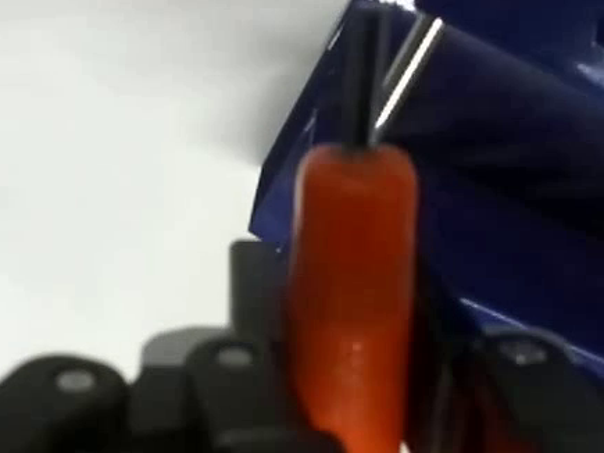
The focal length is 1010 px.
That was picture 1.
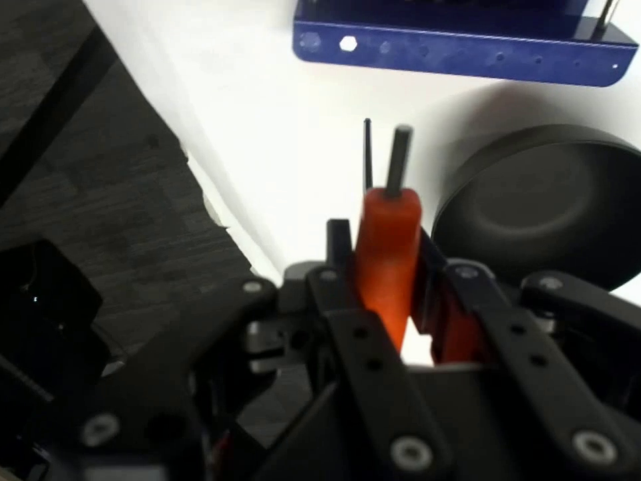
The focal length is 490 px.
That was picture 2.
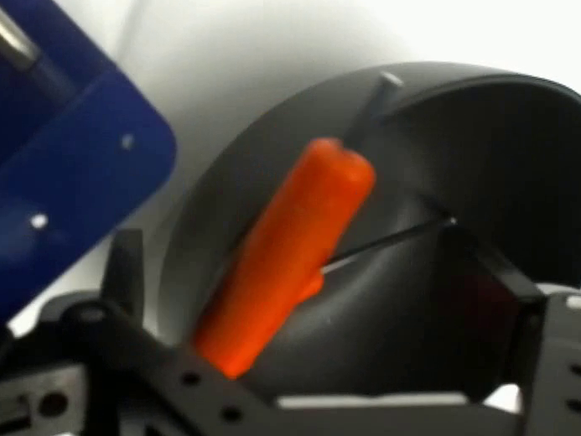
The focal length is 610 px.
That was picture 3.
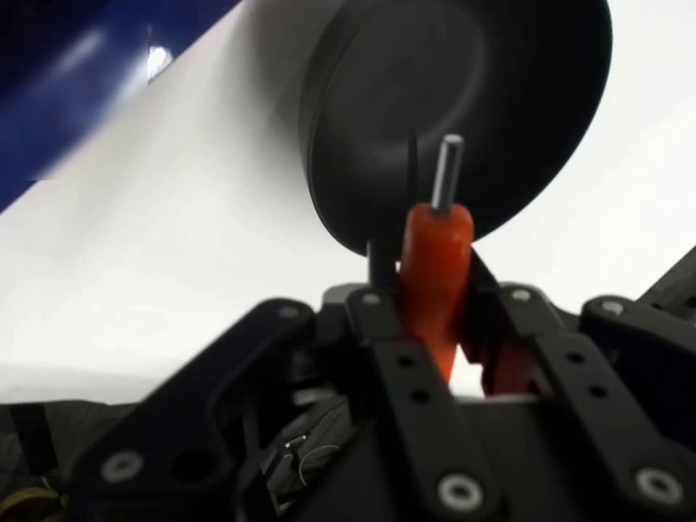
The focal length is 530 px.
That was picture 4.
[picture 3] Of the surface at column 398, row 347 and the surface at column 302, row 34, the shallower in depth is the surface at column 302, row 34.
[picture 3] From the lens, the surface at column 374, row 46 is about 0.257 metres away.
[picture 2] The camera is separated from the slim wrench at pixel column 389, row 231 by 0.141 metres.
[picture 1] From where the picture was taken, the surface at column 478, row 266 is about 0.253 metres away.
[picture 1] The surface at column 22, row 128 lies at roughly 0.284 metres from the camera.
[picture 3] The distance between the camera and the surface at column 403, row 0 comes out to 0.255 metres.
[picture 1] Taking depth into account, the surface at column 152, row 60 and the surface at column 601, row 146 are 0.119 metres apart.
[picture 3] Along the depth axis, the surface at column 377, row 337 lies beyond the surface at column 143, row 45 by 0.097 metres.
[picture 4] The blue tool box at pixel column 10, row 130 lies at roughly 0.188 metres from the camera.
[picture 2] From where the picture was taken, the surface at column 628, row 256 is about 0.422 metres away.
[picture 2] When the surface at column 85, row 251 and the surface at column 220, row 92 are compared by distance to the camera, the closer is the surface at column 220, row 92.
